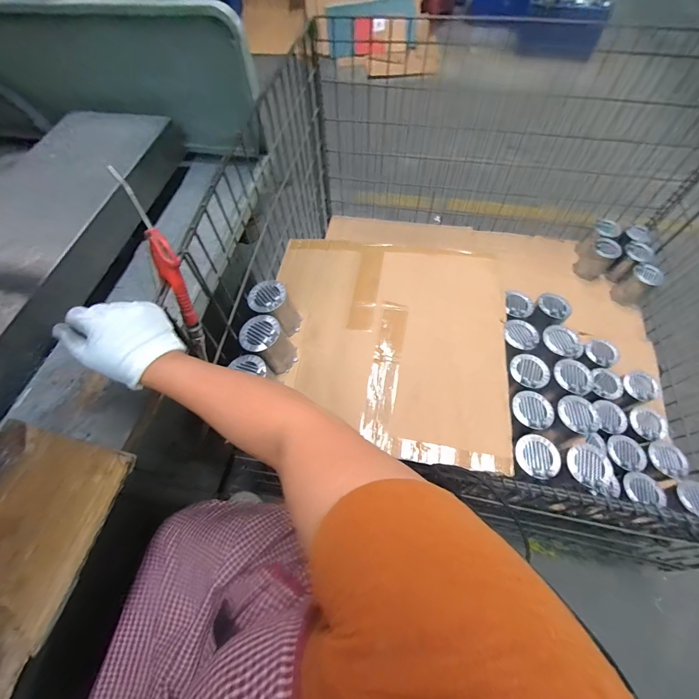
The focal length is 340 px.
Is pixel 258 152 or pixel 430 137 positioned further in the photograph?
pixel 430 137

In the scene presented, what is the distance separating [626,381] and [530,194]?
2.220ft

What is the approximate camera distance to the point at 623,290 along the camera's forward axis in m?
1.130

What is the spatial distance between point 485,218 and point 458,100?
16.69 inches

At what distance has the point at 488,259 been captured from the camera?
2.918 ft

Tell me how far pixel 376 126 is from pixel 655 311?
1065 millimetres

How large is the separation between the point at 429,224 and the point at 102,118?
1039mm

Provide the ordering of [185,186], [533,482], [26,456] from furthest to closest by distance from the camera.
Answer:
[185,186]
[533,482]
[26,456]

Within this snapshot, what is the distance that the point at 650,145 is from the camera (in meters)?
0.977

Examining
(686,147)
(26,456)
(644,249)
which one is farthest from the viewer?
(644,249)

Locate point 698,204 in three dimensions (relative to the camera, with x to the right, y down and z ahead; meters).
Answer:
(1.027, -0.426, 1.002)

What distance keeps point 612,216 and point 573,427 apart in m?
0.843

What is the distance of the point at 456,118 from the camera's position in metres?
1.013

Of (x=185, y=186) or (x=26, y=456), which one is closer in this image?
(x=26, y=456)

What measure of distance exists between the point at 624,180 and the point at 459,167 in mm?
499

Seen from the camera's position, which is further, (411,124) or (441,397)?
(411,124)

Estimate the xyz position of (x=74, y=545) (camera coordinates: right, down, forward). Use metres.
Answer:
(-0.317, 0.225, 0.391)

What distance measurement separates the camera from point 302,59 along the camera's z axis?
0.840 metres

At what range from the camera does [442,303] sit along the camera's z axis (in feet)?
2.785

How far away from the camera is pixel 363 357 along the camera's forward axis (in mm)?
778

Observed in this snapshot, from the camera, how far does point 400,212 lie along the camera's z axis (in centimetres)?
131.9

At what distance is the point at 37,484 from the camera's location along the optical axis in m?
0.428

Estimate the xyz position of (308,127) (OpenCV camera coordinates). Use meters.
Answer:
(-0.115, -0.630, 0.966)
